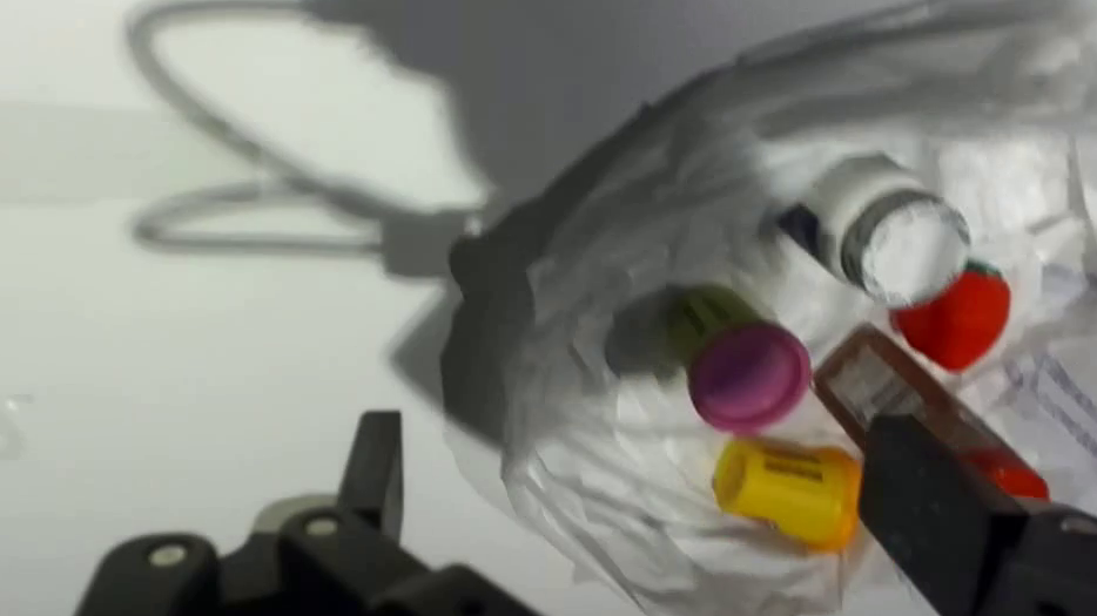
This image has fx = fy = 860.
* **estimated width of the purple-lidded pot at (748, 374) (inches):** 2.0
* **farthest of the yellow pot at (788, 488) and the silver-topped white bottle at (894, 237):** yellow pot
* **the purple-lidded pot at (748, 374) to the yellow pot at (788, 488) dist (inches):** 3.3
